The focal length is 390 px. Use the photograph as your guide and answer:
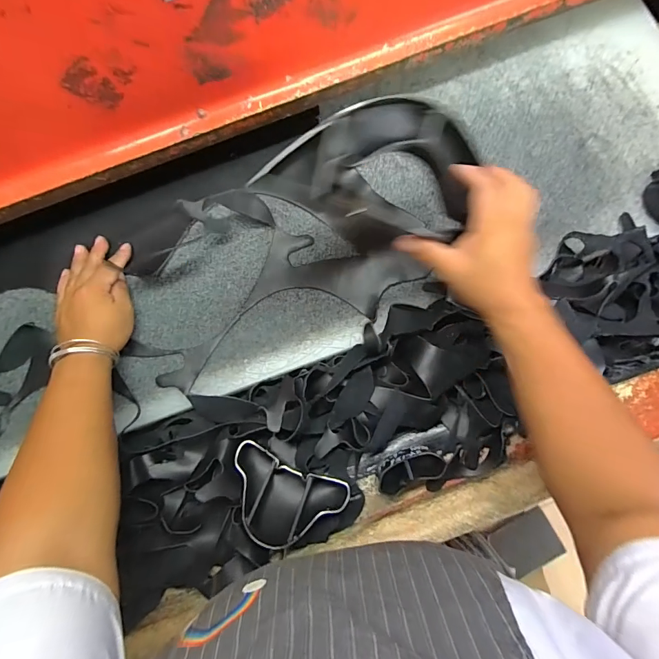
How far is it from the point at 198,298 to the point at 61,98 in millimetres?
236

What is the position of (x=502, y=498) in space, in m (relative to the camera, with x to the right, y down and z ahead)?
(0.179, 0.175, 0.410)

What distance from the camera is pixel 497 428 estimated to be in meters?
0.44

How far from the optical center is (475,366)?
0.45 meters

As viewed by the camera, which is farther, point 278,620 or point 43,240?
point 43,240

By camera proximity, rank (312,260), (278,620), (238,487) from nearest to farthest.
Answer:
(278,620), (238,487), (312,260)

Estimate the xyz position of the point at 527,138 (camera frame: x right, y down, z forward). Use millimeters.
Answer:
(258, -248, 513)

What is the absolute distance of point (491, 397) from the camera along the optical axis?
455 mm

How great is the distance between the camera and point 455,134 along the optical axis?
35.5 centimetres

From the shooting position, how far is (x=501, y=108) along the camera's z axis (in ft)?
1.72

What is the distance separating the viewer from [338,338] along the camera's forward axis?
1.549ft

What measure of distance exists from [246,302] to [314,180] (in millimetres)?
206

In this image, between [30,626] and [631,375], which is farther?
[631,375]

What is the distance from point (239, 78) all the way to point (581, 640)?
566 mm

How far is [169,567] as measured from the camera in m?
0.44

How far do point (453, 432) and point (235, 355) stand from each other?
0.891 ft

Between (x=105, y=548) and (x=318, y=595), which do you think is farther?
(x=105, y=548)

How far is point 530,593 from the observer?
0.874 ft

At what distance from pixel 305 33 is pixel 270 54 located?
0.04 m

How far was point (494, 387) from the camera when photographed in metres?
0.46

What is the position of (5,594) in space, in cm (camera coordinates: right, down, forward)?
(-21.5, 17.6, 26.2)

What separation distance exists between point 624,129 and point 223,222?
1.725ft

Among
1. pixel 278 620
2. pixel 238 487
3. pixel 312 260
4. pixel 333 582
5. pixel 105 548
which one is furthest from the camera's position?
pixel 312 260
